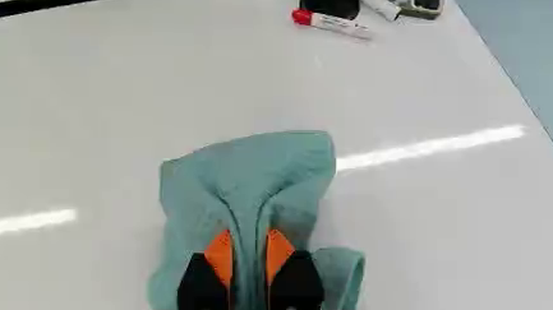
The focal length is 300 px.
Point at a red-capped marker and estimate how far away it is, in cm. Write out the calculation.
Pixel: (304, 18)
Edge pixels: (291, 14), (370, 32)
Apparent span = sqrt((370 - 291)^2 + (32 - 14)^2) = 81 px
True span: about 11.0 cm
Distance = focal length * true span / apparent span = 300 * 11.0 / 81 = 40.7 cm
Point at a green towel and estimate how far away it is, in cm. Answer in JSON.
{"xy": [250, 185], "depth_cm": 15.3}
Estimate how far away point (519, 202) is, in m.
0.327
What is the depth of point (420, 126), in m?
0.366
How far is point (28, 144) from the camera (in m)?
0.365
